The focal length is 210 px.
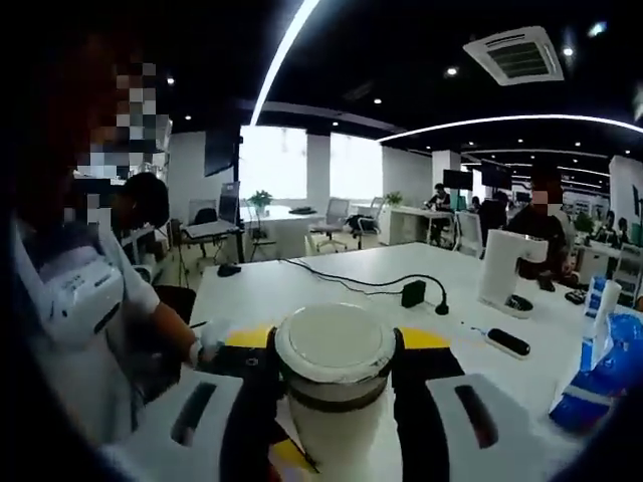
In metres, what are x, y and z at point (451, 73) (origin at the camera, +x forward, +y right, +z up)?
(2.057, 1.764, 2.376)

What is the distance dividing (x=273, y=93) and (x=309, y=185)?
94.91 inches

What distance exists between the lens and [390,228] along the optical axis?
3.909m

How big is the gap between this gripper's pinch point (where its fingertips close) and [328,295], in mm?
482

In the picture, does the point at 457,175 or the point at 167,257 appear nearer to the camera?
the point at 167,257

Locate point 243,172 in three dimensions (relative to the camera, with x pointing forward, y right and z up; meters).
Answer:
(4.352, -1.991, 1.416)

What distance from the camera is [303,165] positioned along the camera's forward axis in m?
4.971

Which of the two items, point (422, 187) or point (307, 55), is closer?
point (307, 55)

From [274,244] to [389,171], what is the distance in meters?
4.013

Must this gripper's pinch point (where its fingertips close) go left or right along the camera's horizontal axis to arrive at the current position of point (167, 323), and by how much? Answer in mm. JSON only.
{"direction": "left", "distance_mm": 343}

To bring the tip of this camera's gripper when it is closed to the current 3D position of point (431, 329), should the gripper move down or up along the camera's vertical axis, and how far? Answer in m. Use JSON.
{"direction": "down", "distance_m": 0.161}

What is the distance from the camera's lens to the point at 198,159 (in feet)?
12.167

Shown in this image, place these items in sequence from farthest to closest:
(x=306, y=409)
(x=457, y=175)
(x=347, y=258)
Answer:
(x=457, y=175)
(x=347, y=258)
(x=306, y=409)

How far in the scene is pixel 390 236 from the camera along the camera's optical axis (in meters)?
3.927

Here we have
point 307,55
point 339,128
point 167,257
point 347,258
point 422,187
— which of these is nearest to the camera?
point 347,258

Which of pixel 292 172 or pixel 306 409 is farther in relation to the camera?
pixel 292 172

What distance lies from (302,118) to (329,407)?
5387 mm

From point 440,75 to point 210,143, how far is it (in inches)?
126.77

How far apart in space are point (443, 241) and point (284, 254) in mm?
3105

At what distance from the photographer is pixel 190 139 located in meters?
3.533

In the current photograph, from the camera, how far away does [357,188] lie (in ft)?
18.409

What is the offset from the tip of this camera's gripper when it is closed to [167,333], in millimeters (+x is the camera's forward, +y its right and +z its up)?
(161, -336, -141)

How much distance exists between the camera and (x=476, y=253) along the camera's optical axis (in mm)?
1893

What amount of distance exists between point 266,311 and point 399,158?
599.7 centimetres

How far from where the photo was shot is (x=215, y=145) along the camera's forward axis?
1093 mm

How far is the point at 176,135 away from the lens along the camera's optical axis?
335.4 cm

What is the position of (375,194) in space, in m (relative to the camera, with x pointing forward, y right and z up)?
(5.810, 1.219, 1.141)
